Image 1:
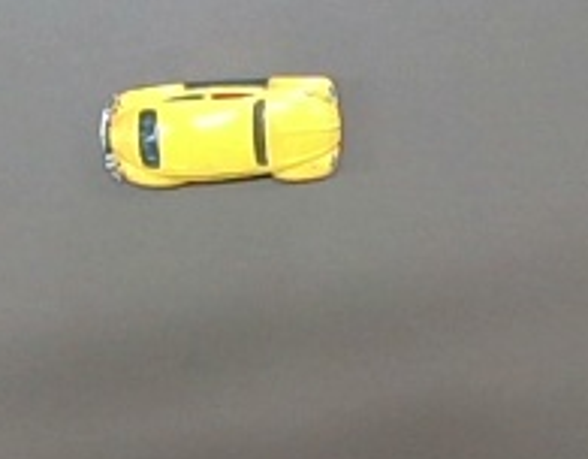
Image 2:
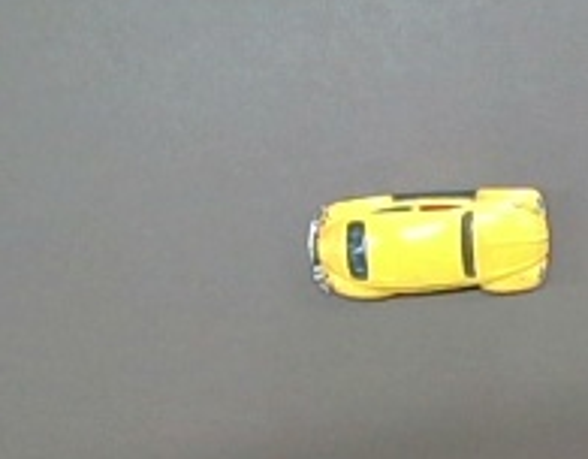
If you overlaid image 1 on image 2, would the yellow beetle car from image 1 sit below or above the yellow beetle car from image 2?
above

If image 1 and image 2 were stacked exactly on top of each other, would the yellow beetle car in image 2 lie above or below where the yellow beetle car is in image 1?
below

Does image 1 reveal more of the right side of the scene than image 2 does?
yes

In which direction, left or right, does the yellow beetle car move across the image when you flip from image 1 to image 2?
right

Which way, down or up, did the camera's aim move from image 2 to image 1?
down

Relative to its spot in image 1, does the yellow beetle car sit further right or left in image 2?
right

